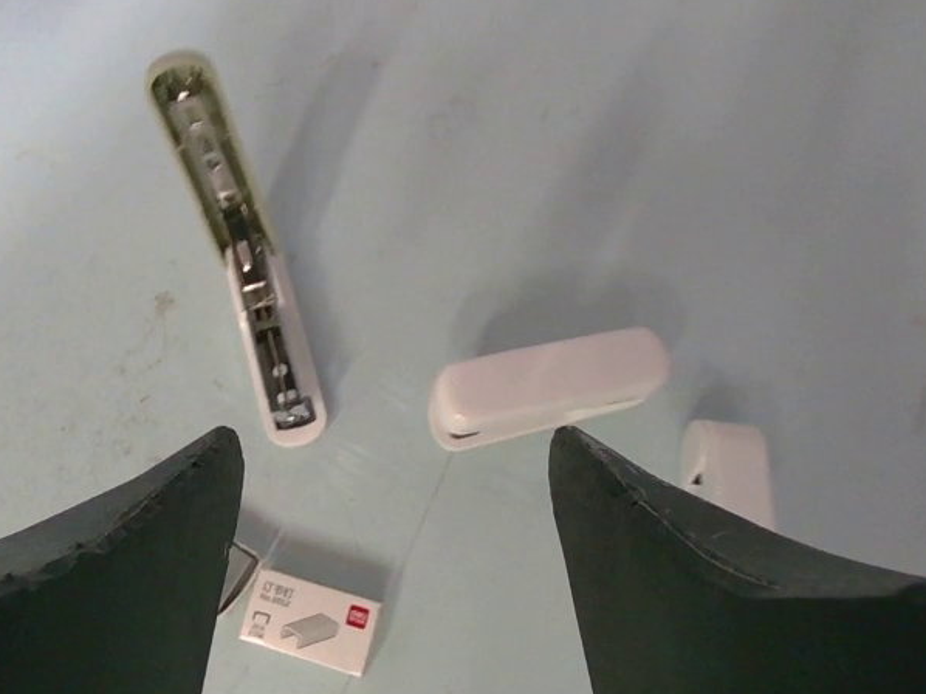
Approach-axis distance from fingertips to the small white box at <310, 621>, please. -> Something like 0.4in.
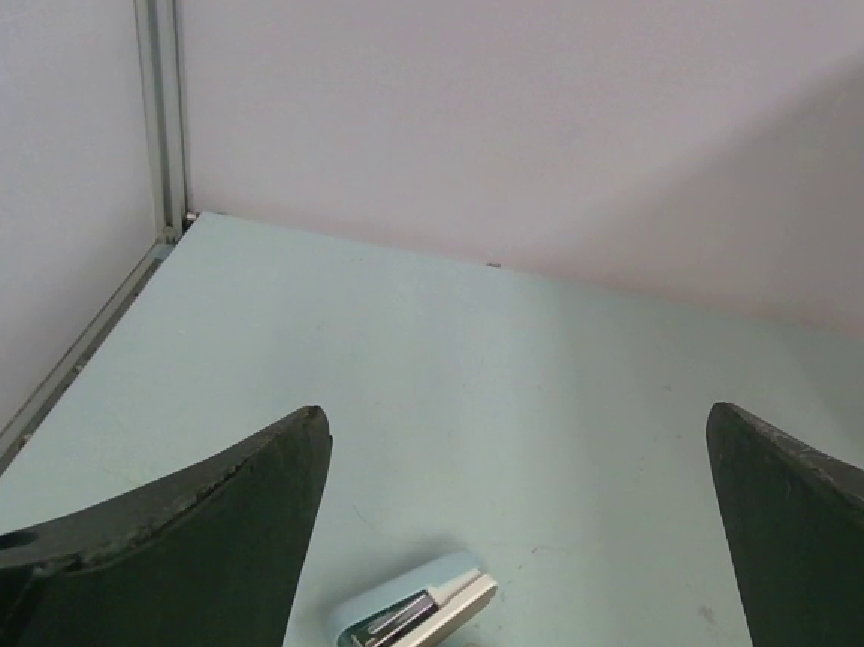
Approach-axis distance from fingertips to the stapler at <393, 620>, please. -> Something like 1.4in.
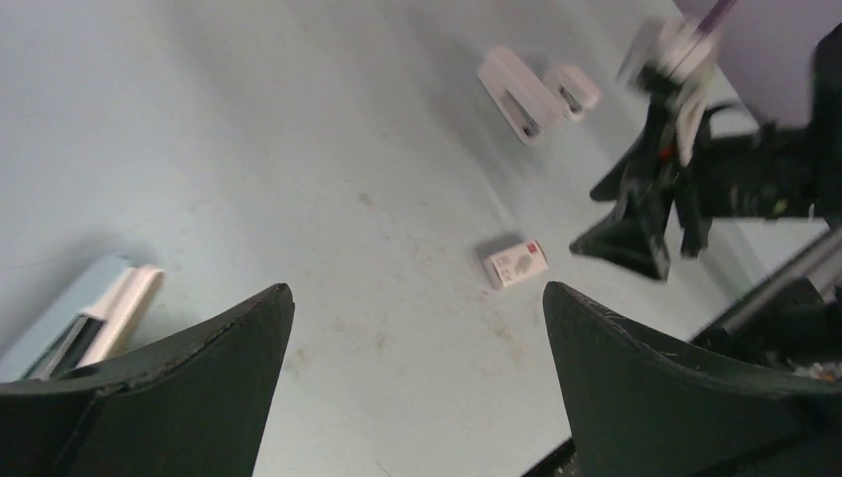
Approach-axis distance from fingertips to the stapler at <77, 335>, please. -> Something like 1.5in.
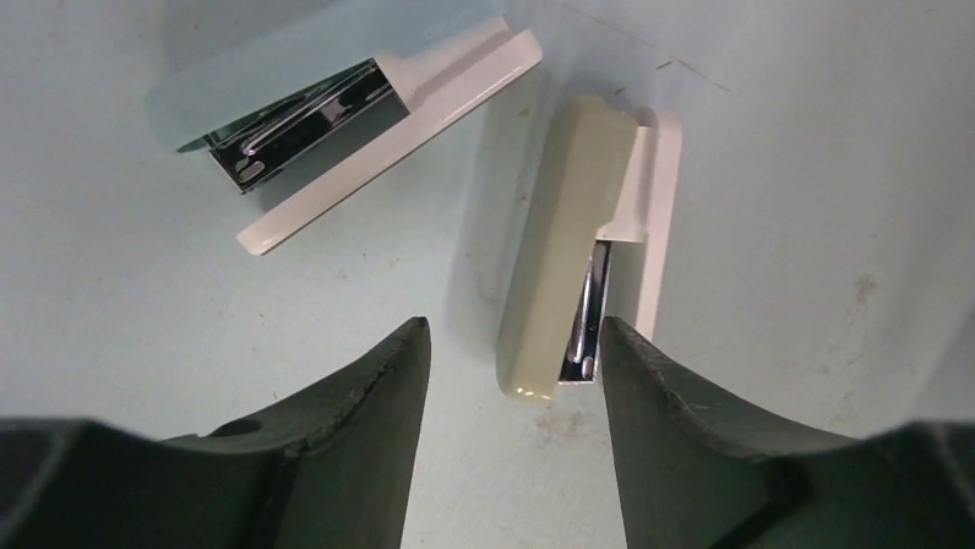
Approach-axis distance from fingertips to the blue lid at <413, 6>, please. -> Something like 2.5in.
